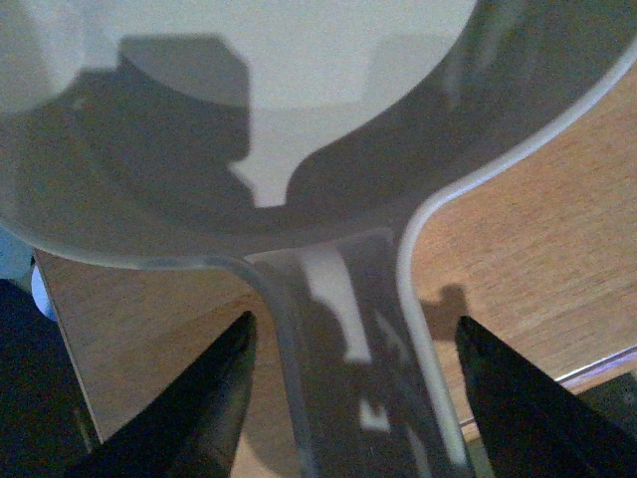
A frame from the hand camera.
> From the camera, how far is the point at (463, 320)? [millimetres]
The camera is 100 millimetres from the point at (463, 320).
> Tell me the distance from the viewpoint to the point at (551, 204). [millimetres]
Roughly 147 millimetres.
> Quick one: depth of the point at (537, 405)? [millimetres]
The camera is 71 millimetres from the point at (537, 405).
> Quick one: depth of the point at (429, 366)? [millimetres]
Close to 78 millimetres.
> How far is the point at (405, 388) from where the picture was taken? [millimetres]
Its depth is about 80 millimetres.
> Depth to the point at (421, 452), please. [millimetres]
The point at (421, 452) sits about 76 millimetres away.
> Depth of the point at (392, 374) from the viewer? [millimetres]
82 millimetres.
